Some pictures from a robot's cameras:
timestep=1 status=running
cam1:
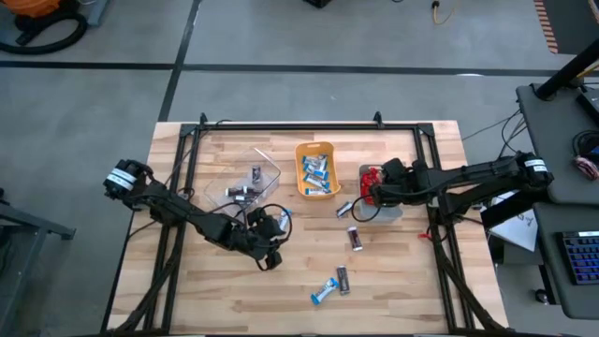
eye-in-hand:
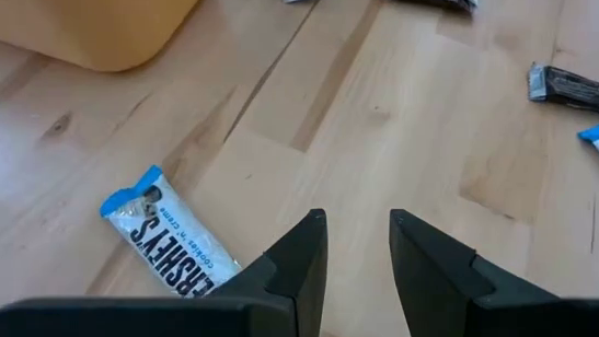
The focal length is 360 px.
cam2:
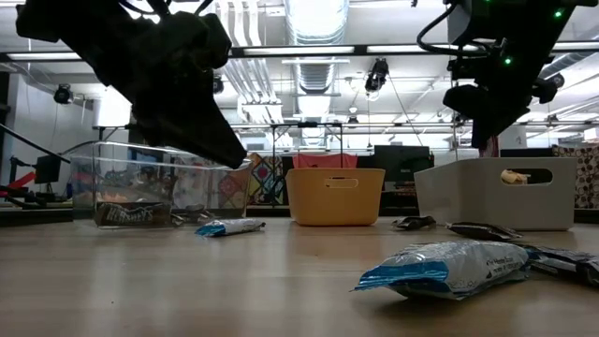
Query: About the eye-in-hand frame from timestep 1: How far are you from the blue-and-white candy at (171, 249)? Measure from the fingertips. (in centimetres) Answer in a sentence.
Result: Measured from the fingertips, the blue-and-white candy at (171, 249) is 9.3 centimeters away.
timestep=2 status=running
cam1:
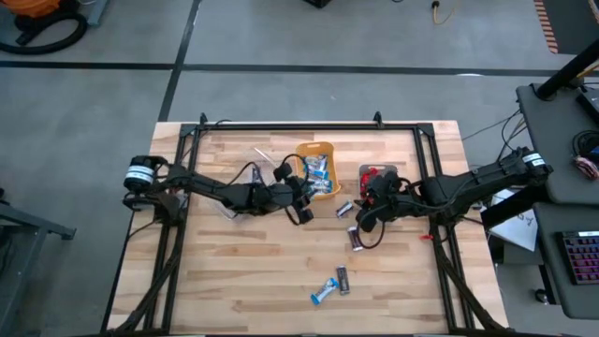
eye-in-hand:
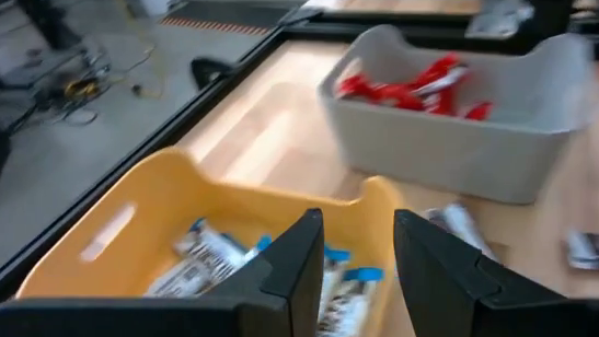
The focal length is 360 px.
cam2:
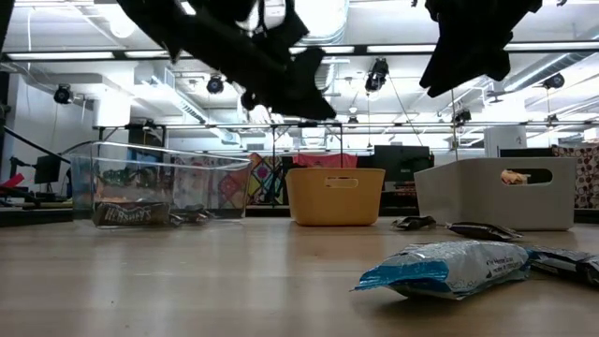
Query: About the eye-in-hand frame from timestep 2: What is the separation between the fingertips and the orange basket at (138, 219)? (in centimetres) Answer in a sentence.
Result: The straight-line distance between the gripper tips and the orange basket at (138, 219) is 21.9 centimeters.
